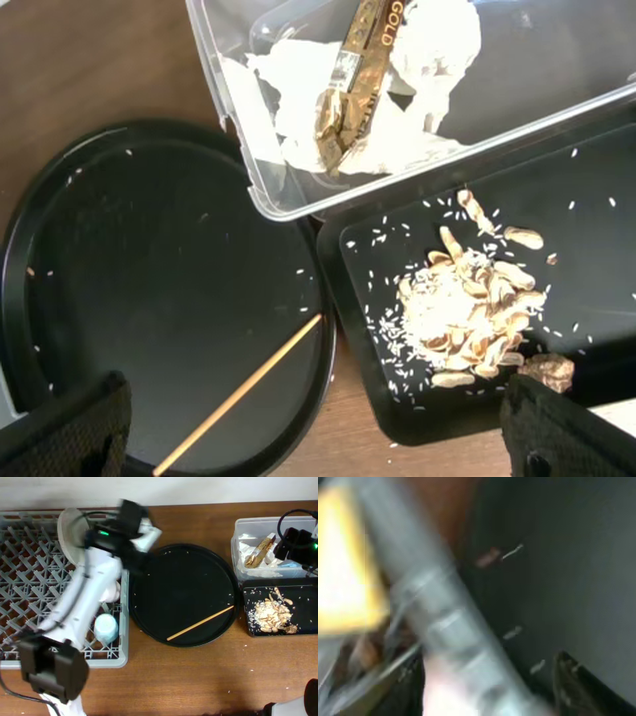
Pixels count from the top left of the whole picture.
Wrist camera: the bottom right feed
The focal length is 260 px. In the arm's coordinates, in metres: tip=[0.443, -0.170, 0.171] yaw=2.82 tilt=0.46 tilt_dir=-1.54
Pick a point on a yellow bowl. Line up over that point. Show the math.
Yellow bowl: at (326, 558)
Where the gripper would land: (518, 604)
Offset right in the picture ≈ -0.119 m
Offset up in the picture ≈ 0.041 m
Picture right, in the arm's axes = (cos(yaw), sin(yaw)) = (cos(2.82), sin(2.82)) = (-0.949, 0.316)
Picture up, in the arm's axes = (-sin(yaw), cos(yaw)) = (-0.316, -0.949)
Move = offset right × picture right + offset up × picture up = -0.119 × (-0.949, 0.316) + 0.041 × (-0.316, -0.949) = (0.100, -0.077) m
Goal = tip + move = (0.443, -0.170) + (0.100, -0.077) = (0.543, -0.247) m
Length of the move = √(0.100² + (-0.077)²) = 0.126 m
Lined up before the move (within 0.02 m)? 0.126 ≥ 0.02, so no
